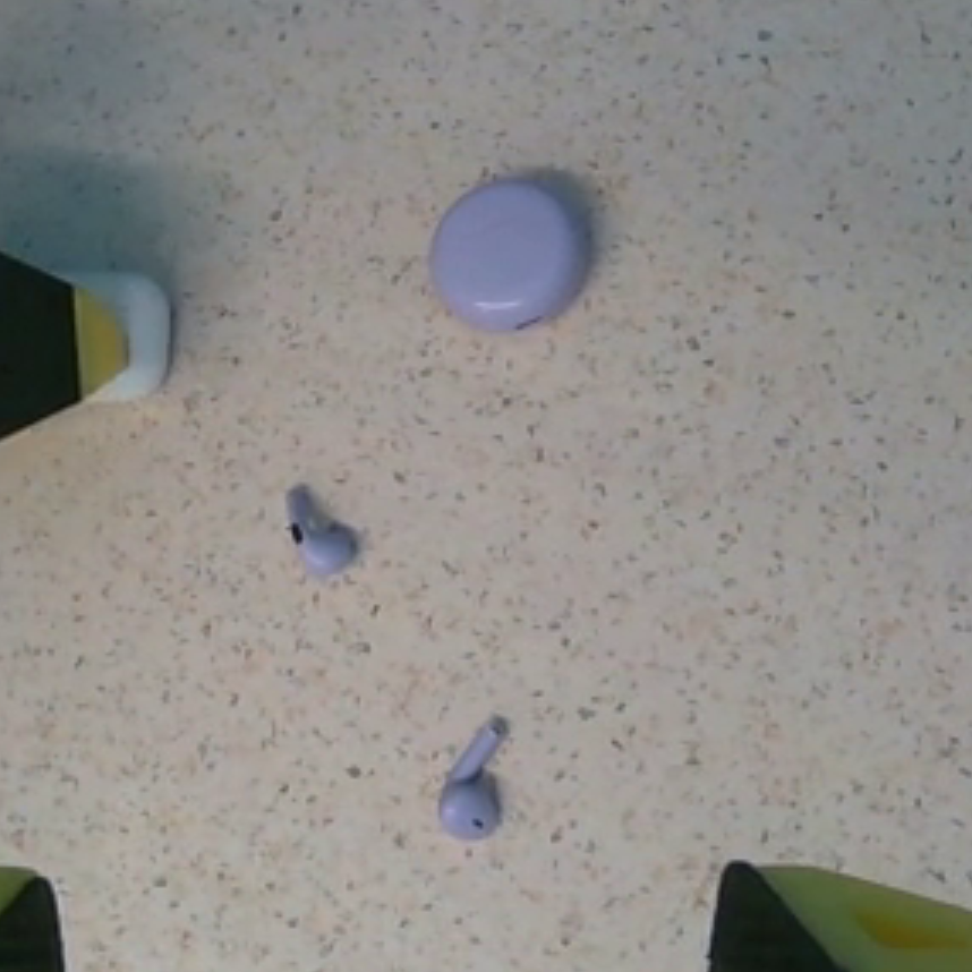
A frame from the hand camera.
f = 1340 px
If you crop this photo a little at a time from the bottom edge, which of the purple disc or the earbud at pixel (470, 807) gets cut off first? Answer: the earbud
If the photo is cropped starting at the lower edge, would the earbud at pixel (470, 807) be removed before the purple disc? Answer: yes
